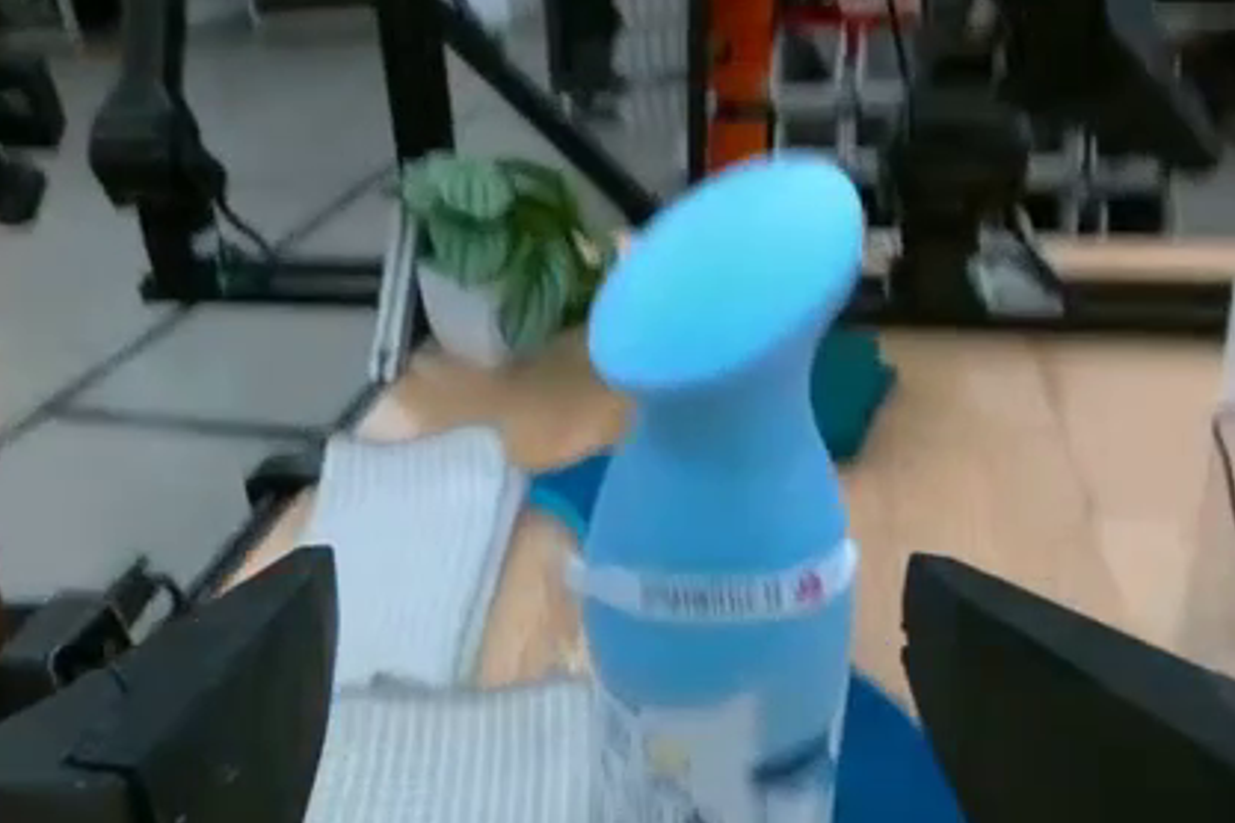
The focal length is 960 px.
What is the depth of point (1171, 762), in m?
0.067
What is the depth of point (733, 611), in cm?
18.5
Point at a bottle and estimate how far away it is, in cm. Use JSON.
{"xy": [718, 552], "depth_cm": 18.2}
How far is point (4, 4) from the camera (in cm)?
58.6
